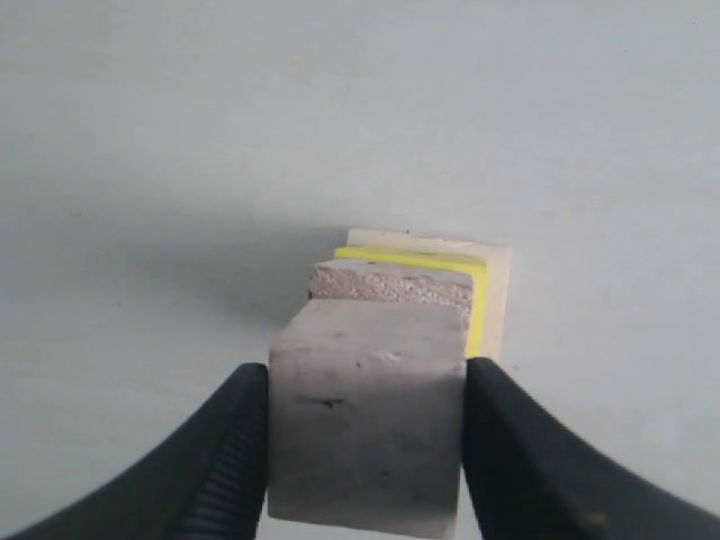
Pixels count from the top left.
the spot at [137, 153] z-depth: 15.7 inches.
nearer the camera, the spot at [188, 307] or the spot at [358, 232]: The spot at [358, 232].
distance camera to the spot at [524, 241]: 13.3 inches.
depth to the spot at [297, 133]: 14.5 inches.
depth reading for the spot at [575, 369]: 13.1 inches.
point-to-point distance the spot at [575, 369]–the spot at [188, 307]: 10.1 inches.
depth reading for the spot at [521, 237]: 13.3 inches.
